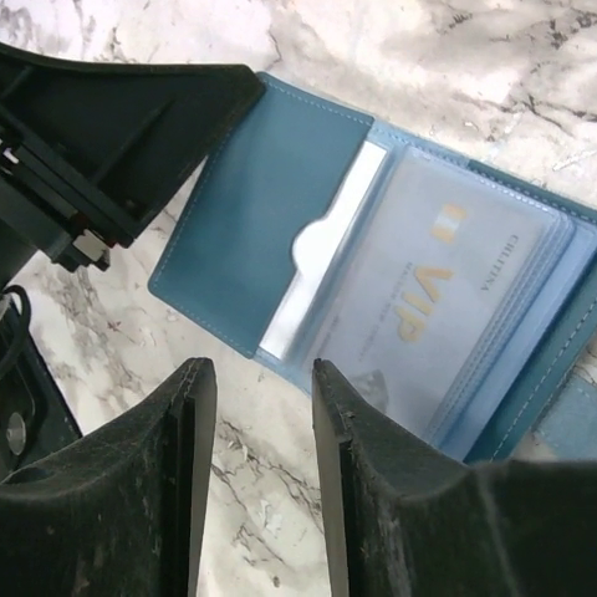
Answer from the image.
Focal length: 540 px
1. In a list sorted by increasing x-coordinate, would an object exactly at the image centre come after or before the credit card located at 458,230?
Before.
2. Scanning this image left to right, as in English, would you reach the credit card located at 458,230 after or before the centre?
After.
